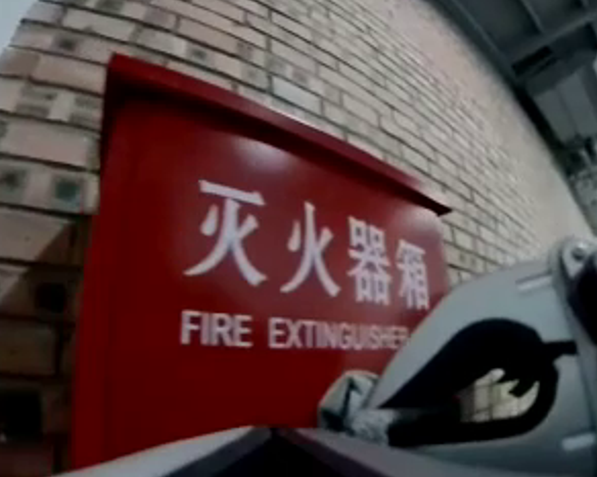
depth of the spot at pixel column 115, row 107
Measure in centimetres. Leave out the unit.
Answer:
18.1
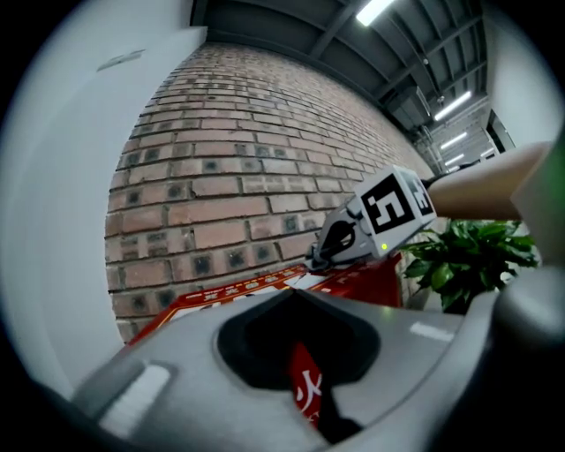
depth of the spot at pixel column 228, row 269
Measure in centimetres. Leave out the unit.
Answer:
25.8
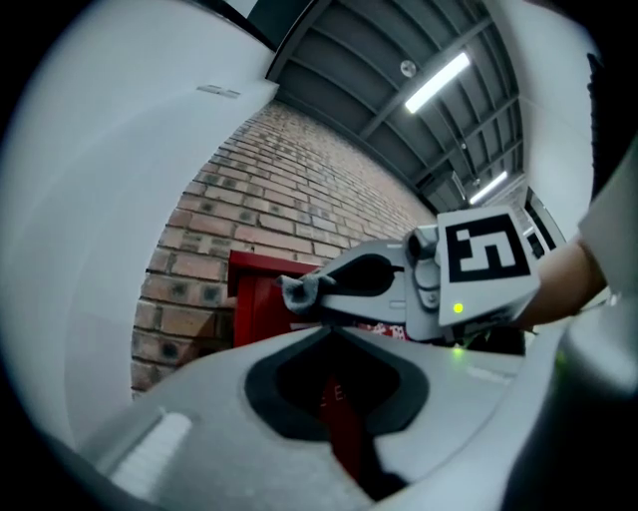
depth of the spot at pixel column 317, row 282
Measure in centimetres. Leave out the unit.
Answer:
14.2
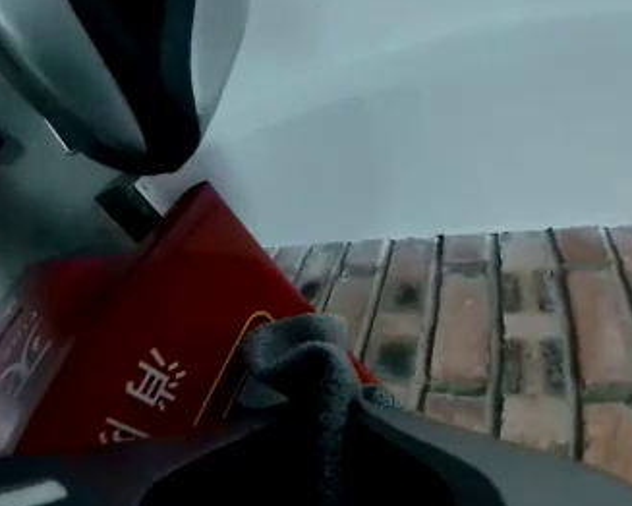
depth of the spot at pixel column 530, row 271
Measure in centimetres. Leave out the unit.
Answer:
23.3
